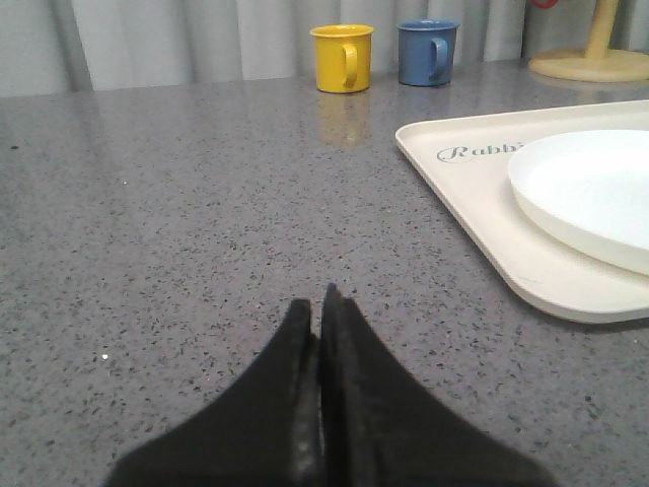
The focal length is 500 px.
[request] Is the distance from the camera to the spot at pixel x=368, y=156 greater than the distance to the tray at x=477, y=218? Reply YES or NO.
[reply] YES.
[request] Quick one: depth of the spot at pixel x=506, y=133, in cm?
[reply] Maybe 45 cm.
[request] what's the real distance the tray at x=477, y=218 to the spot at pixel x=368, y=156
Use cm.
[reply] 13 cm or so.
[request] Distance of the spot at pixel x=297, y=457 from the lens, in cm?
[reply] 6 cm, roughly.
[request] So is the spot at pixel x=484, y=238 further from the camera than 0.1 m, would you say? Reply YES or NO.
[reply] YES.
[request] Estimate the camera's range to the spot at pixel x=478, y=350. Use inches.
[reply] Roughly 8 in.
